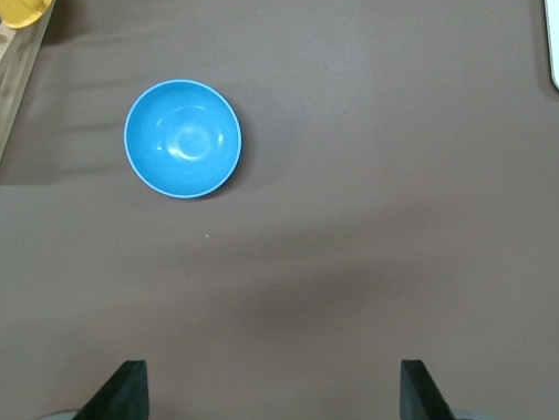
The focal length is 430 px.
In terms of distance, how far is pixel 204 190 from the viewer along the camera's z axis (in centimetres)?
51.6

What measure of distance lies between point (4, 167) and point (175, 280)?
259 mm

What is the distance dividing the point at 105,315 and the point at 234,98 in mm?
335

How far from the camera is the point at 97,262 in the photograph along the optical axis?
575 millimetres

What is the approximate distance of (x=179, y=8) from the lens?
521 millimetres

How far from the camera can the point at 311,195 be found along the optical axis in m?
0.549

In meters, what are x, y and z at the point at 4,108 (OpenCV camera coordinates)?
(-0.332, -0.124, 0.533)

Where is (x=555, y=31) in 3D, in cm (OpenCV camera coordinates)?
(33.8, -21.9, 50.3)

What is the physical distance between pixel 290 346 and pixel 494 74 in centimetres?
43.8

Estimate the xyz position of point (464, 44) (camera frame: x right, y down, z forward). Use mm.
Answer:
(228, -203, 512)

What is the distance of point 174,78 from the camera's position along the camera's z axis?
1.752 ft

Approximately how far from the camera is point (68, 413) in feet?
1.927

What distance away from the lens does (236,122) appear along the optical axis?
0.490m

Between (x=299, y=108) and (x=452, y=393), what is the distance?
442 mm

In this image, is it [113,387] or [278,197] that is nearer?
[113,387]

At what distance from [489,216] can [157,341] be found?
0.472 m

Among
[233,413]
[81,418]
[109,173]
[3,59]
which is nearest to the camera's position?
[81,418]

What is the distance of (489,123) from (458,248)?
0.541 feet

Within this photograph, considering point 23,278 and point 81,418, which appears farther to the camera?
point 23,278

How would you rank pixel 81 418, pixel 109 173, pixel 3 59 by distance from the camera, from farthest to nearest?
pixel 109 173 > pixel 3 59 > pixel 81 418

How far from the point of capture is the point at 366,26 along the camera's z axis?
51.4 centimetres

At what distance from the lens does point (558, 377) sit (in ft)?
1.883

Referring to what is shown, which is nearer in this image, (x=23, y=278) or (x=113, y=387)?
(x=113, y=387)
